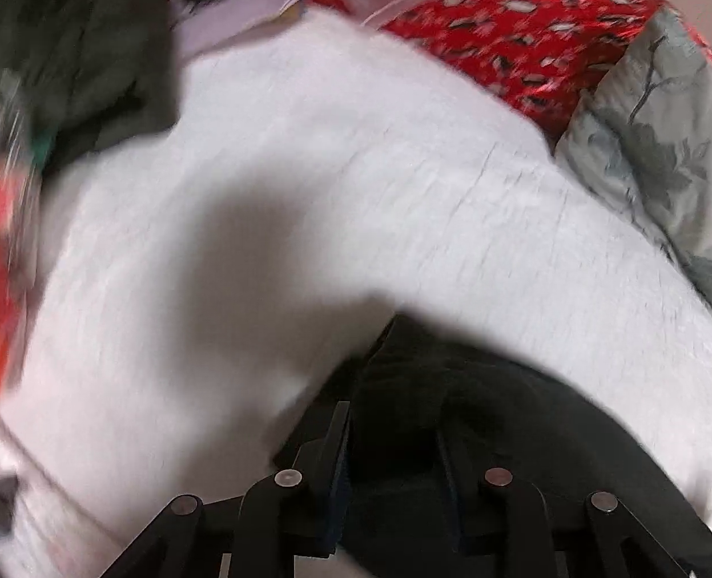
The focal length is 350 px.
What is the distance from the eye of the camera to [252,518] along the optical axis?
0.06 m

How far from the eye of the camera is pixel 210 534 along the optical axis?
0.06 metres

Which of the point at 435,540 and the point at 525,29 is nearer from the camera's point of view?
the point at 435,540

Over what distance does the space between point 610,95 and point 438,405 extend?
423mm

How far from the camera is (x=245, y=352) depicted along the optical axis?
0.22 meters

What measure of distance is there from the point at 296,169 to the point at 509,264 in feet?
0.67

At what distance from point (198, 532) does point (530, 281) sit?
30.7 centimetres

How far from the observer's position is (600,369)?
0.27 metres

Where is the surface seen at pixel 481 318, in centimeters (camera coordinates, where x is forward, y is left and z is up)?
(26.6, -9.8, -2.3)

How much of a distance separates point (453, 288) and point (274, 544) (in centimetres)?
24.1

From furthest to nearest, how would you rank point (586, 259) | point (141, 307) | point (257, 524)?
point (586, 259) > point (141, 307) > point (257, 524)

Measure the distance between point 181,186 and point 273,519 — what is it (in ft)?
0.90

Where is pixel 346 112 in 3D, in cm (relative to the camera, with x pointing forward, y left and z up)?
(33.8, 1.3, 18.5)

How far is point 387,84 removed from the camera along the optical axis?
14.65 inches

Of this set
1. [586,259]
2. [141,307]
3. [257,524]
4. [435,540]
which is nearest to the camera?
[257,524]

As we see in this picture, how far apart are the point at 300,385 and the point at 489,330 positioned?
5.87 inches

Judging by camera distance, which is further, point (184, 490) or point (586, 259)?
point (586, 259)

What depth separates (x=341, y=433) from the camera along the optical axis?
0.313ft

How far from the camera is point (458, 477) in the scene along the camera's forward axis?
7.5cm

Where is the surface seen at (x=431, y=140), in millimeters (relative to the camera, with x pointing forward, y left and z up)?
(342, -76, 156)

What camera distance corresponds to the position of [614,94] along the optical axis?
11.31 inches

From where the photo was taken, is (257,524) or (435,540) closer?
(257,524)

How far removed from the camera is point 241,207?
26.6 centimetres
